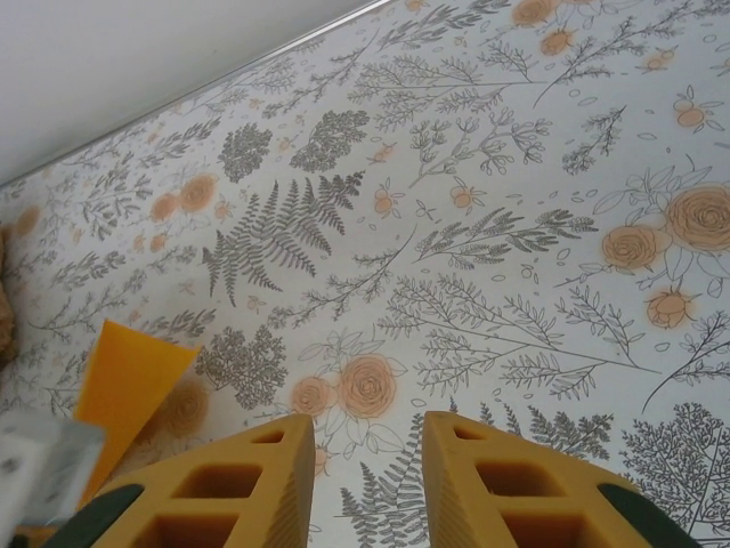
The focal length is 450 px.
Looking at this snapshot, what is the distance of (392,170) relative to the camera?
337 millimetres

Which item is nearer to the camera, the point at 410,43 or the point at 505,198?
the point at 505,198

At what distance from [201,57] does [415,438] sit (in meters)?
0.45

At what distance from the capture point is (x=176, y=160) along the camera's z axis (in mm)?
448

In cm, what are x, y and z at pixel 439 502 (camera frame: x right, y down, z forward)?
(1.3, 4.0, 7.7)

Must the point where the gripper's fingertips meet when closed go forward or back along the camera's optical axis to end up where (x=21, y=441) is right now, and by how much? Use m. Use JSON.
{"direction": "forward", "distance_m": 0.086}

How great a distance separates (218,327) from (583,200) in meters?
0.28

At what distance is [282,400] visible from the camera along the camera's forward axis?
0.31 m

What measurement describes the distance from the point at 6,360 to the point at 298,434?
50.0cm

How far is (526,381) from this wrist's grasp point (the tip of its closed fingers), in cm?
18.2

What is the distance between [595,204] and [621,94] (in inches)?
3.16

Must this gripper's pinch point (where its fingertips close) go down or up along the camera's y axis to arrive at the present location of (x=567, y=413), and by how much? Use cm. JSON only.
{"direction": "down", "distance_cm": 4.0}

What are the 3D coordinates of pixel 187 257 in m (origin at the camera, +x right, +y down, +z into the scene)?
(-0.157, -0.014, 0.393)

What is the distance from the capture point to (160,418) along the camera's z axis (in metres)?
0.34

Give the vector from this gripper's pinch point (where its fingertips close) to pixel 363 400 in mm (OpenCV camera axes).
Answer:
(-2, 46, 191)

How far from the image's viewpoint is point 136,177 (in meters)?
0.47

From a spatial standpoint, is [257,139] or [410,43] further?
[257,139]

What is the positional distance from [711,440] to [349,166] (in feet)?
0.92

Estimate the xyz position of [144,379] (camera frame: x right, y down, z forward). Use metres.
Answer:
(-0.166, 0.080, 0.335)

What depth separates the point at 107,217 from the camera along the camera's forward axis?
46.3cm

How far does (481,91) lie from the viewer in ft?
1.08

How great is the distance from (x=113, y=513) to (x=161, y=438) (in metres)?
0.32

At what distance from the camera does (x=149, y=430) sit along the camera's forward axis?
1.129 ft

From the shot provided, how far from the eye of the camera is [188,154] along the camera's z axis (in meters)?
0.44

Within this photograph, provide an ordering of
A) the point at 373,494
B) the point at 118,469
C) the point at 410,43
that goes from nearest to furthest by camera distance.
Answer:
the point at 373,494, the point at 118,469, the point at 410,43

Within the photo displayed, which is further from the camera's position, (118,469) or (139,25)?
(139,25)

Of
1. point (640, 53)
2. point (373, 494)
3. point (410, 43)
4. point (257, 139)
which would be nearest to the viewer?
point (373, 494)
